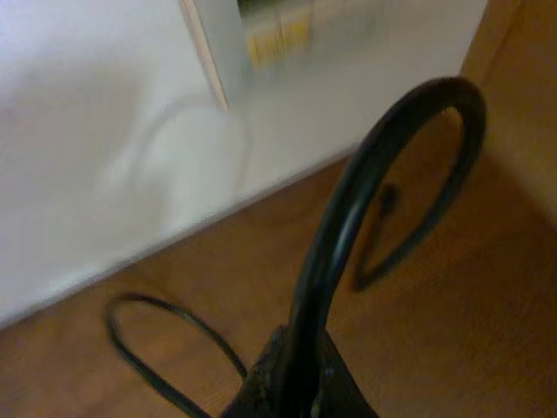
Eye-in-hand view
Prompt: Find the distance between the point at (x=204, y=204) and the camera. Measure in centimetres. Answer in JSON.
Response: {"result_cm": 34.1}

Prompt: Could you tell me how far apart the point at (x=472, y=185) and the point at (x=204, y=204) really are (centimetres)? Answer in JSON.
Response: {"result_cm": 25.8}

Prompt: Work out how far the point at (x=190, y=95) is from the camera's viewpoint. Measure in centimetres. Answer in JSON.
Response: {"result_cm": 23.7}

Prompt: camera to the point at (x=135, y=21) longer than camera to the point at (x=472, y=185)? Answer in JSON.
Response: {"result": false}

Prompt: How far from the camera would you say the point at (x=63, y=315) is (centimetres)? Answer in JSON.
Response: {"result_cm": 33.3}

Prompt: In this picture, how far from the camera is the point at (x=42, y=354) (centimetres)? Answer in JSON.
Response: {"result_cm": 32.0}

